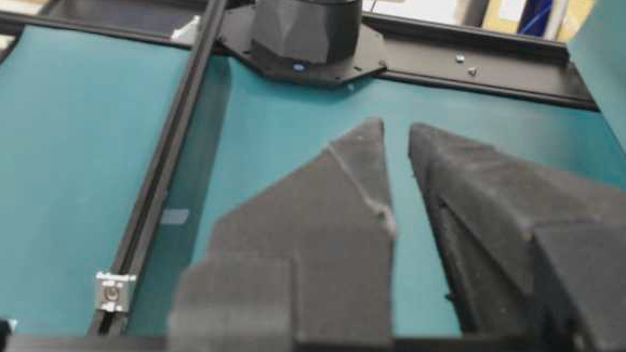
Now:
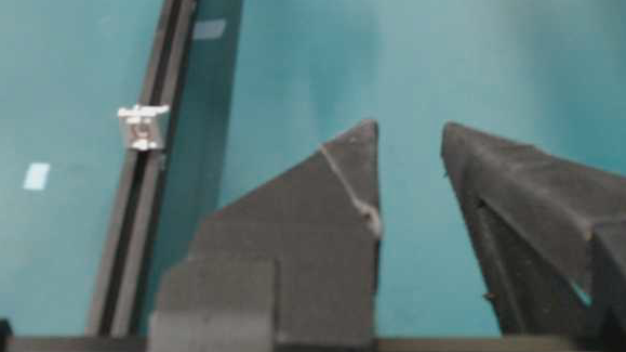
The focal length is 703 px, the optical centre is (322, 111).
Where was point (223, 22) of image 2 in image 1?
[187, 212]
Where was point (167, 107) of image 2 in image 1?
[134, 277]
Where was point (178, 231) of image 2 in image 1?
out of view
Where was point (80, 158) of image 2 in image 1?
[47, 318]
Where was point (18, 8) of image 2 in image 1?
[9, 181]
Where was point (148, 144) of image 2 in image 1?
[115, 307]
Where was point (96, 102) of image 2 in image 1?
[68, 269]
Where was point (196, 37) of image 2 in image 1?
[163, 222]
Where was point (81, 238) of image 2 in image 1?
out of view
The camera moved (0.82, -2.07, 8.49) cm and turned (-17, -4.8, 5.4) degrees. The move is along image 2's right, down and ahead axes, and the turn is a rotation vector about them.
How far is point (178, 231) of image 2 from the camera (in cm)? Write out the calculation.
Same point in image 1: out of view, so can't triangulate
Estimated depth ≈ 38.5 cm
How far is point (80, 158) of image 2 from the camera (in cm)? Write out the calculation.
Same point in image 1: (47, 318)
Lens distortion: small
With the camera's turn undone = (47, 318) rotated by (17, 4.8, -5.4) degrees = (133, 122)
Shift in x = 133 - 80 = 53 px
Pixels from centre = 133 - 322 = -189 px
Depth = (focal length * move right - pixels from centre * move ahead) / shift = (703 * 0.82 - (-189) * 8.49) / 53 = (576.46 - (-1604.61)) / 53 = 2181.07 / 53 = 41.2 cm
